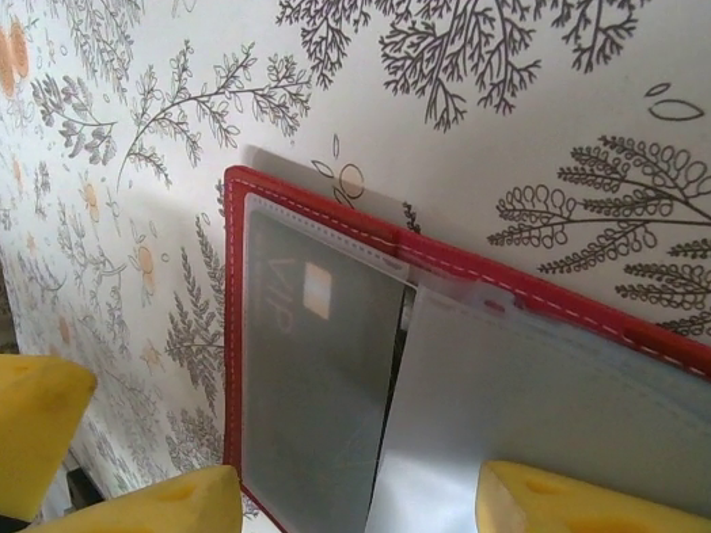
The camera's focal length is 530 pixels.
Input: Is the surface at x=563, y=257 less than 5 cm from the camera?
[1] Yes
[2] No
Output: 2
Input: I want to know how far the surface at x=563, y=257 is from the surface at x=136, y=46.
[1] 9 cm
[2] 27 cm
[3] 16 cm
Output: 3
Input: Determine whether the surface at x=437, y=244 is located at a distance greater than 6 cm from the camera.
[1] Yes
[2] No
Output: 1
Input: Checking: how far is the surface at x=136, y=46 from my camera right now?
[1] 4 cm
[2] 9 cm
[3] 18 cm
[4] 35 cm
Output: 3
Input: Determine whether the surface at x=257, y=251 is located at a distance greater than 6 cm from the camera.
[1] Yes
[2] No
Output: 1
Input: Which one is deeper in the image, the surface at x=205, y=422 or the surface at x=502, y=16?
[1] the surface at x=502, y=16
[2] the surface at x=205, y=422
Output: 2
